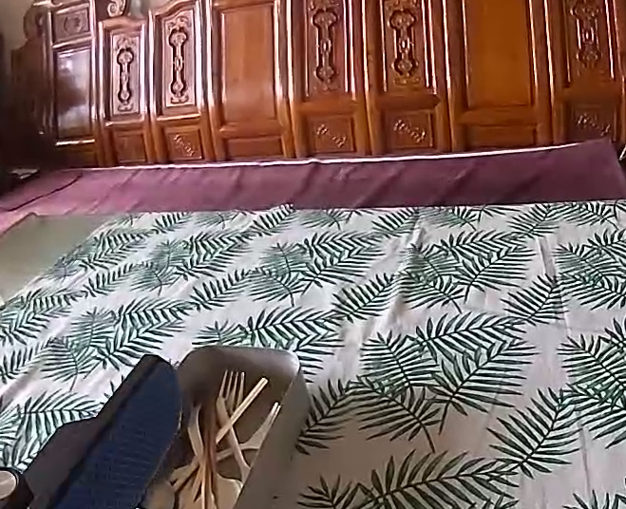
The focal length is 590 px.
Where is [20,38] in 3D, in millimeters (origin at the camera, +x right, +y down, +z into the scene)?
(-1188, -800, 1992)

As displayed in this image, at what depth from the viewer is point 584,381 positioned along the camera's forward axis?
0.505 metres

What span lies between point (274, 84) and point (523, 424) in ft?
4.437

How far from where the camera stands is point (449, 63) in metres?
1.442

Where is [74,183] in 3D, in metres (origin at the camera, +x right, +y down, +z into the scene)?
(-0.775, -0.209, 1.769)

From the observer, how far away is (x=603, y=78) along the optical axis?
130.9 cm

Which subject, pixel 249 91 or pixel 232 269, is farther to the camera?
pixel 249 91

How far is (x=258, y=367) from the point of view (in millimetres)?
567

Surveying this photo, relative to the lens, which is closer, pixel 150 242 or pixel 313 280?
pixel 313 280

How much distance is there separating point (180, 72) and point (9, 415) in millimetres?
1359

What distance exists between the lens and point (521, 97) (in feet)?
4.592

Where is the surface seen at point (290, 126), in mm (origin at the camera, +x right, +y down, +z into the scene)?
(-70, -362, 1648)

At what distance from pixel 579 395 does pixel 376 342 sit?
0.747 feet

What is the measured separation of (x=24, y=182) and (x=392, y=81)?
1316mm

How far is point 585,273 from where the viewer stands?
0.666 m

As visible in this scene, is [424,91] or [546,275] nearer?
[546,275]

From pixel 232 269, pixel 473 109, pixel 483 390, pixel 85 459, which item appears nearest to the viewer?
pixel 85 459

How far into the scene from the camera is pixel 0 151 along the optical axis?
1.968 metres

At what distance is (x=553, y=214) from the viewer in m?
0.821

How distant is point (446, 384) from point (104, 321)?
0.465 metres

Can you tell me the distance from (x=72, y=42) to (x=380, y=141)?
117.9 cm

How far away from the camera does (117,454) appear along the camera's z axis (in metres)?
0.097

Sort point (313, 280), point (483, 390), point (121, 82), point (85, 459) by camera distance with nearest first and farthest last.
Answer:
1. point (85, 459)
2. point (483, 390)
3. point (313, 280)
4. point (121, 82)
